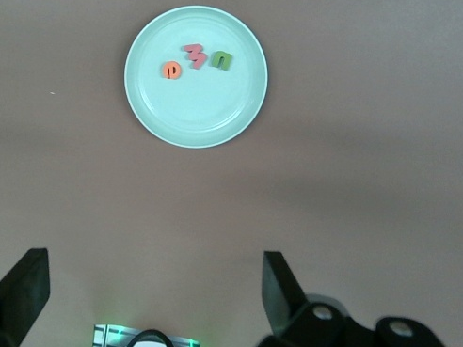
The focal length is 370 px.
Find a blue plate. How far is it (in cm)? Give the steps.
Pixel: (198, 110)
Edges: (124, 76), (266, 76)
Size in pixels = 266 - 124 = 142 px
Real size ~ 19.6 cm
Distance from the camera = focal length * real size / size in pixels = 370 * 19.6 / 142 = 51.1 cm
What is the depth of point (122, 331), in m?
0.664
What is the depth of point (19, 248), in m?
0.628
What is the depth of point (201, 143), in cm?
53.3
